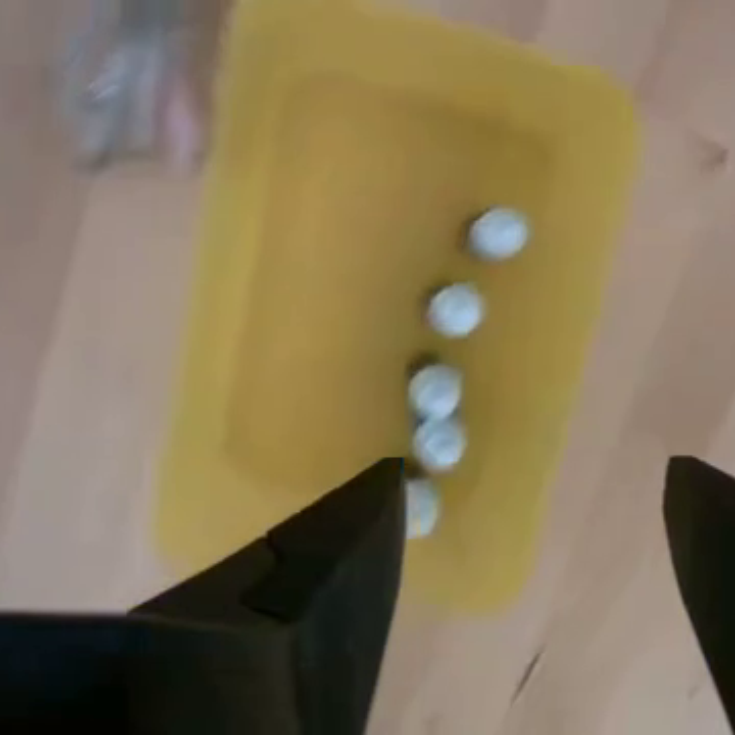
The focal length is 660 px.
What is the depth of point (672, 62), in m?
0.270
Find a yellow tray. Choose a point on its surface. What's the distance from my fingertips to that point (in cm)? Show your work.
Where the fingertips would meet: at (520, 489), depth ≈ 11.0 cm
Yellow tray: at (401, 121), depth ≈ 25.6 cm
Forward = object depth − fingertip depth = 25.6 − 11.0 = 14.6 cm
Right of the fingertips ≈ -3.3 cm
Down from the fingertips ≈ -11.7 cm
Straight-line distance = √(forward² + right² + down²) = √(14.6² + (-3.3)² + (-11.7)²) = 19.0 cm
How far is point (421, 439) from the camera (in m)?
0.267
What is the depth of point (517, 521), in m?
0.297
